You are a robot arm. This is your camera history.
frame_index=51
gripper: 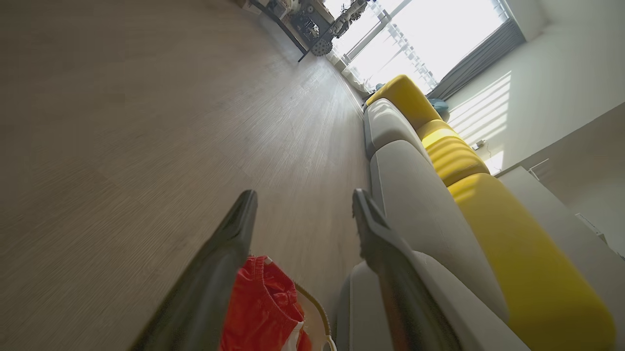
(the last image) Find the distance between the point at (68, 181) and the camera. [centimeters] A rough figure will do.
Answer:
45cm
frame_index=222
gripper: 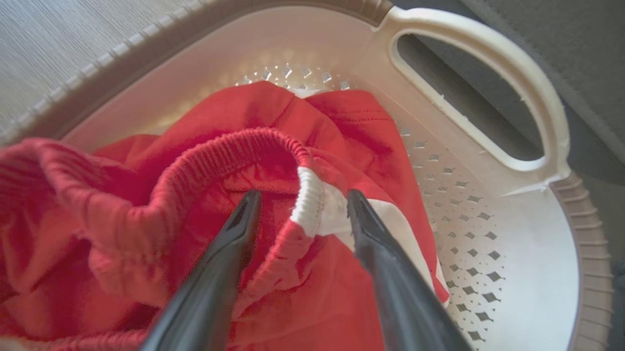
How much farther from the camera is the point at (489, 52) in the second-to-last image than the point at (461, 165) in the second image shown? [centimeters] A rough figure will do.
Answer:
321cm
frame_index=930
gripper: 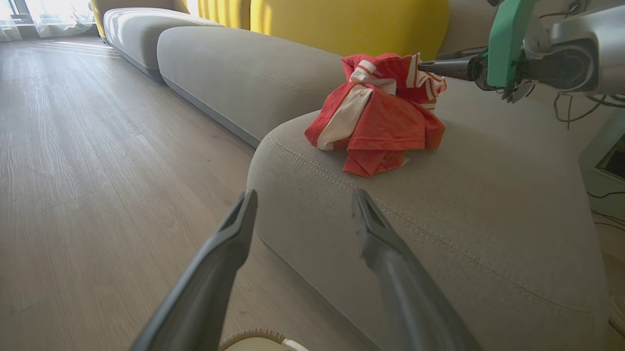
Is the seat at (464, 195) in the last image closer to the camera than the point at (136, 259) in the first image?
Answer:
yes
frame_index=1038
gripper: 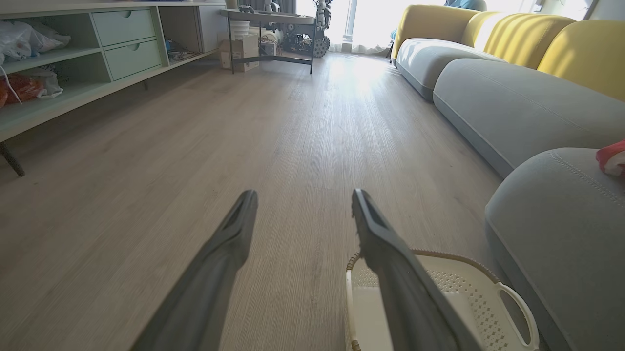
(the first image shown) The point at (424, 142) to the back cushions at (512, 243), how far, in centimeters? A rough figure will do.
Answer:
151cm
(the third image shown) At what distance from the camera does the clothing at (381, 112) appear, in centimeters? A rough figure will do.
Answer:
33cm
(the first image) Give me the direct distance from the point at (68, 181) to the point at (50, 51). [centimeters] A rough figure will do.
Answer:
39cm
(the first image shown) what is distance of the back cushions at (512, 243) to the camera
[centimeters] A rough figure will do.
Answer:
122cm
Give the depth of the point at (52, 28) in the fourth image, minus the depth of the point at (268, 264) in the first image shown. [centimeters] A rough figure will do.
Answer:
52cm
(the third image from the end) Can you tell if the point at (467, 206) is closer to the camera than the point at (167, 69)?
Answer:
no
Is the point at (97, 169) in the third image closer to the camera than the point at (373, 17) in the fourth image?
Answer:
yes
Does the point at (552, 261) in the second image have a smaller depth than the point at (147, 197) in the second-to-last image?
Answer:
yes
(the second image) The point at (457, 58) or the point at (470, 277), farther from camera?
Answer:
the point at (457, 58)
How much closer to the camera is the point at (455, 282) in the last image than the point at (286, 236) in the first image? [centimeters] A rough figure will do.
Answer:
30cm
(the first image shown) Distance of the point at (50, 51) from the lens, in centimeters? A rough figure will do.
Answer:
56cm
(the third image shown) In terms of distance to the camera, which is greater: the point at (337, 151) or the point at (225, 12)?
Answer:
the point at (225, 12)
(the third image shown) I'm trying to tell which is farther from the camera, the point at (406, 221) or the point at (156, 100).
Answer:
the point at (156, 100)
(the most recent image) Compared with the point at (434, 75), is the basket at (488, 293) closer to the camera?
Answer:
yes
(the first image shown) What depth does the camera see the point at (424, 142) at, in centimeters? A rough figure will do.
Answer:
256cm
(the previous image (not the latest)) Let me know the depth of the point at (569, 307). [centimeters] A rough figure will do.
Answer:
25cm
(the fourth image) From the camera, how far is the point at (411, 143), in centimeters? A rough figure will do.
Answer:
124cm
